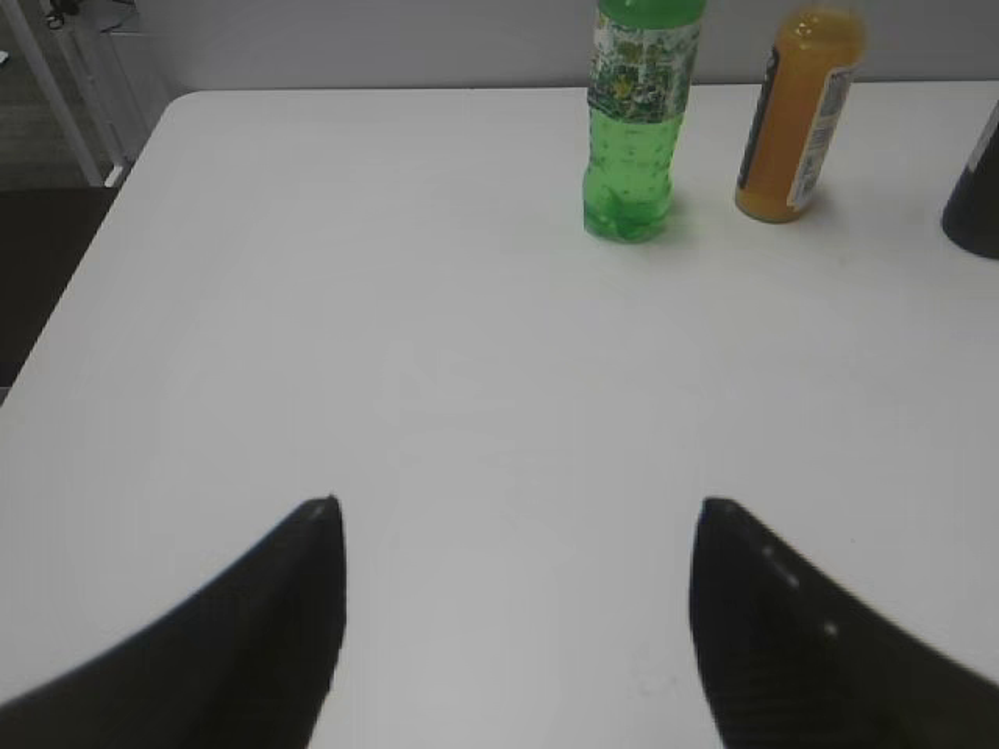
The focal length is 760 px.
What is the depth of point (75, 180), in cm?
183.4
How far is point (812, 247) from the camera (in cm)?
53.5
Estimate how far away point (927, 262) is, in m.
0.522
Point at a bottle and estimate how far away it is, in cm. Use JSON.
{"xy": [647, 39], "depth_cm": 44.3}
